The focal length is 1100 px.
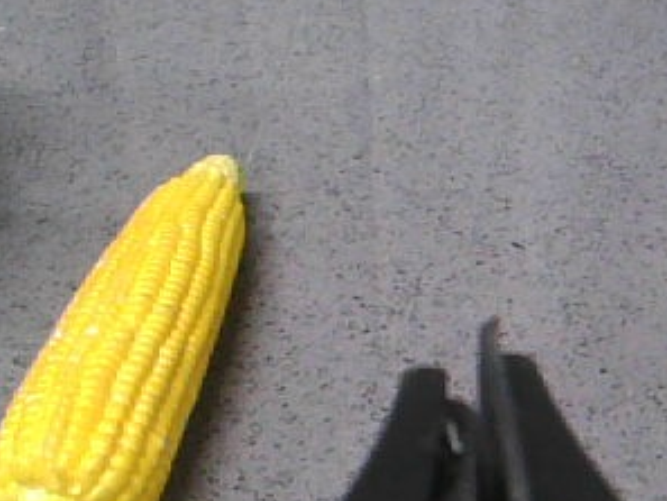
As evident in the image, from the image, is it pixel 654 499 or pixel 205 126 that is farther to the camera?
pixel 205 126

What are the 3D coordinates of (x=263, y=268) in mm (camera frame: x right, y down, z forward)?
(-28, 7, 451)

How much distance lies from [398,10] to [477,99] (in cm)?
10.3

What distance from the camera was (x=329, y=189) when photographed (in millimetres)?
489

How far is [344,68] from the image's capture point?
0.567 metres

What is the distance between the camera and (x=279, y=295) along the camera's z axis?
1.440 ft

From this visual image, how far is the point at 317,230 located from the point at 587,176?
0.124 m

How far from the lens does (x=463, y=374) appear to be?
0.401 m

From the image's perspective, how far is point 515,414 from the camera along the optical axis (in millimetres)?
100

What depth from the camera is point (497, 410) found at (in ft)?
0.332

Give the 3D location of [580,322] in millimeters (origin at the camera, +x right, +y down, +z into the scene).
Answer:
(94, 28, 417)

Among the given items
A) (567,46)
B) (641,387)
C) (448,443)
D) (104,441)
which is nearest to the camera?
(448,443)

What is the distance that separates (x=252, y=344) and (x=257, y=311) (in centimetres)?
1.8

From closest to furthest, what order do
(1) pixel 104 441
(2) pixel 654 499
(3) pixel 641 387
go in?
(1) pixel 104 441 → (2) pixel 654 499 → (3) pixel 641 387

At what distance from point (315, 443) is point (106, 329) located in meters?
0.079

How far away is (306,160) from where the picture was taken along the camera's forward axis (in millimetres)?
506

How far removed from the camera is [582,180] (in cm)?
48.6

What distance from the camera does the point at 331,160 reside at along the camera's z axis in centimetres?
50.5

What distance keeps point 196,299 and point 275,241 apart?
86 millimetres

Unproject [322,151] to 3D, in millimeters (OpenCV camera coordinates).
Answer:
(-5, -46, 512)

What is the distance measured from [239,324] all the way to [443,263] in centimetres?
8.4

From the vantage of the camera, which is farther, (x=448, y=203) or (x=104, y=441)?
(x=448, y=203)

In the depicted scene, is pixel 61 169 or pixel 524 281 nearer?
pixel 524 281
